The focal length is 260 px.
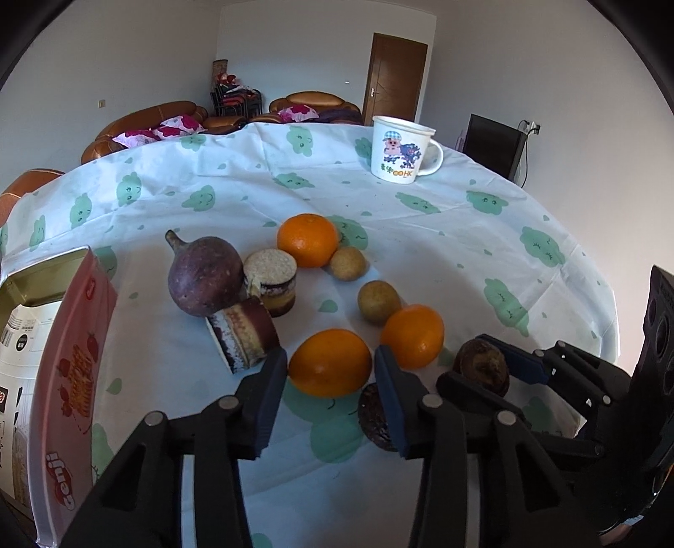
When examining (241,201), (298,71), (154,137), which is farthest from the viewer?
(298,71)

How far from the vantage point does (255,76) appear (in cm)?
305.8

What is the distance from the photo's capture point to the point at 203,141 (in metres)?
0.313

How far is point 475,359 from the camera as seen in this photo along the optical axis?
12.5 cm

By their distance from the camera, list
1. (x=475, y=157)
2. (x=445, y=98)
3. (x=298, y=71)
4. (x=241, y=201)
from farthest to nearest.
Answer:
(x=298, y=71), (x=445, y=98), (x=475, y=157), (x=241, y=201)

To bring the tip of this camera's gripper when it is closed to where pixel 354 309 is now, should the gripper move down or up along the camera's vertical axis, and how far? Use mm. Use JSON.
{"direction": "up", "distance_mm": 20}

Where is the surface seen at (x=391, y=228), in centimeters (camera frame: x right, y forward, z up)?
(6.4, 25.5, 6.2)

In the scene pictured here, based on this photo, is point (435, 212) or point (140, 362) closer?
point (140, 362)

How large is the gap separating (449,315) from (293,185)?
0.797ft

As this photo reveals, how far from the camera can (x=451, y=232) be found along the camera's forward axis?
271 millimetres

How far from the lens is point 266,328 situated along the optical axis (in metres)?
0.120

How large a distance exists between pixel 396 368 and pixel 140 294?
7.32 inches

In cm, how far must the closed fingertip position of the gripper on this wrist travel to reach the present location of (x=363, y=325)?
4.2

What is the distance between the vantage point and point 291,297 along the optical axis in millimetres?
162

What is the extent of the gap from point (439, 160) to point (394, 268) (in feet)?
0.921

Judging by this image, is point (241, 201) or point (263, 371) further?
point (241, 201)

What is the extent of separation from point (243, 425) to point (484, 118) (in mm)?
2146

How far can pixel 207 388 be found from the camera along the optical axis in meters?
0.121

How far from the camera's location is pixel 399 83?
10.087ft

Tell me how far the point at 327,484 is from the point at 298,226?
0.537 feet

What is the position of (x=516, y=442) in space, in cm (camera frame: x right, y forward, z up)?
(5.5, 5.1, -4.6)

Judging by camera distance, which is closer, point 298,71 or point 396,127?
point 396,127

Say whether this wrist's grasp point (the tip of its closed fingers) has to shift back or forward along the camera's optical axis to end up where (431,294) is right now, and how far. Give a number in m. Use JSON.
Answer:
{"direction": "forward", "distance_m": 0.059}

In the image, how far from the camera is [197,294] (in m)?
0.129

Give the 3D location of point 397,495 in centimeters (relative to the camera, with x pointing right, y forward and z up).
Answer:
(3.2, 9.0, -9.8)

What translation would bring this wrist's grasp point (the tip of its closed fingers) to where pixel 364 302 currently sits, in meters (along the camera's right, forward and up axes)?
(0.022, 0.030, 0.026)

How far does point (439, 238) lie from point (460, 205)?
0.123 meters
